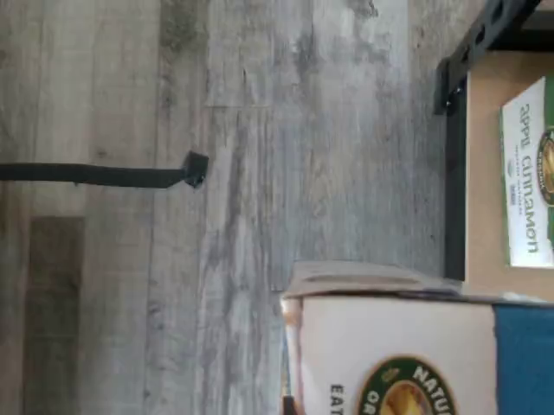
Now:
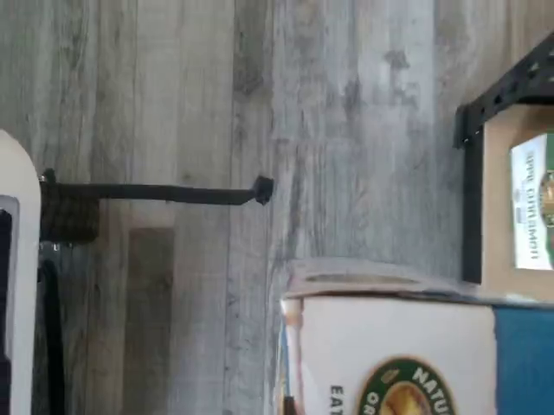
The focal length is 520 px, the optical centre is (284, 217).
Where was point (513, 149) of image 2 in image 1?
[505, 106]
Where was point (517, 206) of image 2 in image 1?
[510, 182]
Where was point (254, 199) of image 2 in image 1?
[183, 180]
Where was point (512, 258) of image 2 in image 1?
[506, 253]
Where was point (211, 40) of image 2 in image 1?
out of view
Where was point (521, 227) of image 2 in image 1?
[516, 211]
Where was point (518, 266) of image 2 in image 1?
[512, 264]
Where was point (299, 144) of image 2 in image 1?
[241, 112]
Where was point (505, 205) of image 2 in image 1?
[495, 182]
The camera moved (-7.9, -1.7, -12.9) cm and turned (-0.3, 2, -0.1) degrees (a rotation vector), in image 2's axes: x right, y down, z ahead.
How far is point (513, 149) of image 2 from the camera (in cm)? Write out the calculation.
Same point in image 1: (505, 106)
Lens distortion: small
Without the rotation = (505, 106) rotated by (0.3, -2, 0.1) degrees = (484, 105)
Parallax in y = 105 - 149 = -44 px
Pixels from centre = 105 - 217 = -112 px
Depth = (focal length * move down - pixels from centre * move ahead) / parallax = (520 * (-1.7) - (-112) * (-12.9)) / (-44) = (-884 - 1444.8) / (-44) = -2328.8 / (-44) = 52.9 cm
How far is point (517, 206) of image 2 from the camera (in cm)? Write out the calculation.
Same point in image 1: (510, 182)
Lens distortion: small
Without the rotation = (510, 182) rotated by (0.3, -2, 0.1) degrees = (489, 180)
Parallax in x = 489 - 517 = -28 px
Pixels from centre = 489 - 284 = 205 px
Depth = (focal length * move right - pixels from centre * move ahead) / parallax = (520 * (-7.9) - 205 * (-12.9)) / (-28) = (-4108 - (-2644.5)) / (-28) = -1463.5 / (-28) = 52.3 cm
